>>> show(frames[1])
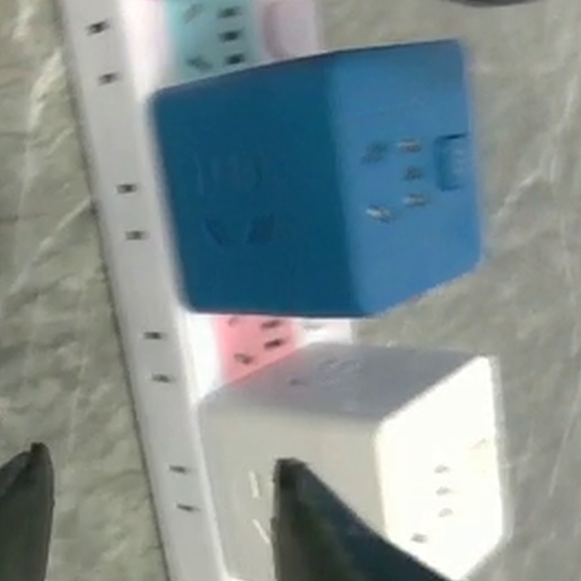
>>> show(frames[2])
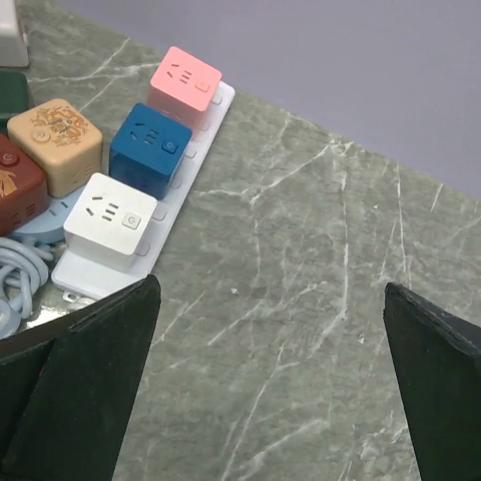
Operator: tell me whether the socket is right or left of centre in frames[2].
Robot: Left
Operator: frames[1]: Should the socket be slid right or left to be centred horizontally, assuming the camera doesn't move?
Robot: Left
